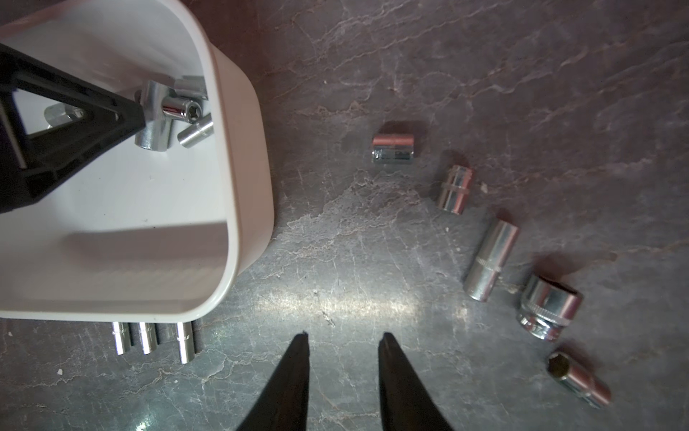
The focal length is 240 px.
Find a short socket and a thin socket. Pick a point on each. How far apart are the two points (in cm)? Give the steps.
Short socket: pixel (551, 301), depth ~ 13.3 cm
Thin socket: pixel (496, 246), depth ~ 14.3 cm
Difference across the image ~ 3.6 cm
Depth difference = 14.3 - 13.3 = 1.0 cm
Distance = sqrt(difference across the image**2 + depth difference**2) = sqrt(3.6**2 + 1.0**2) = 3.7 cm
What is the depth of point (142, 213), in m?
0.21
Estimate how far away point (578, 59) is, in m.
0.13
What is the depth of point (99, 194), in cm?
21.7
